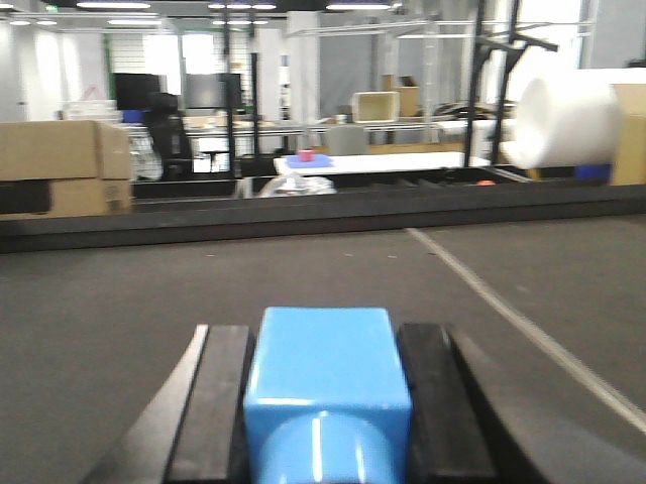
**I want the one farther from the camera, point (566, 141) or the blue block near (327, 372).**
point (566, 141)

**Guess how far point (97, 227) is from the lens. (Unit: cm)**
111.1 centimeters

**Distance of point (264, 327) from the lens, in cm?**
10.4 centimeters

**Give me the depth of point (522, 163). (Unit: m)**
1.760 meters

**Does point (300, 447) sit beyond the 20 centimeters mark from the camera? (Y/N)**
N

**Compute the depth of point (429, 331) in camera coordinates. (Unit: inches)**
4.2 inches

